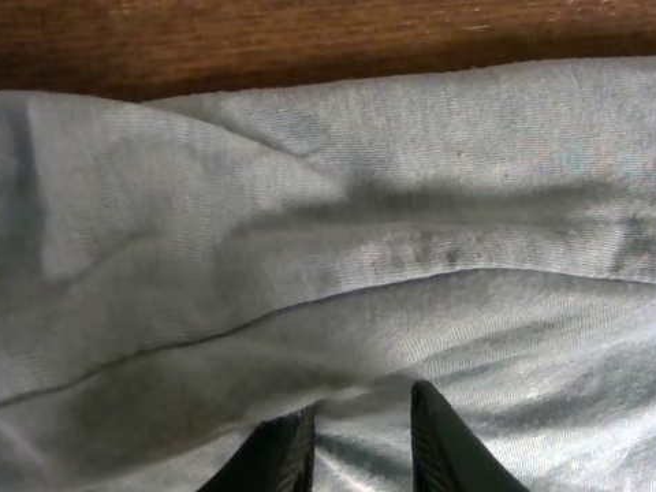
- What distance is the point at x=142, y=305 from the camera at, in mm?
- 82 mm
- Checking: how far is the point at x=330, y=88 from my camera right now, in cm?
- 8.1 cm
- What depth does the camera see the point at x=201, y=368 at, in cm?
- 8.4 cm
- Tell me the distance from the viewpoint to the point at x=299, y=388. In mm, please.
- 84 mm
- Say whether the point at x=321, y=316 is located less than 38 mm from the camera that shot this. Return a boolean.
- False
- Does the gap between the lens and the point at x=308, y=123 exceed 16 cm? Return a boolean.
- False
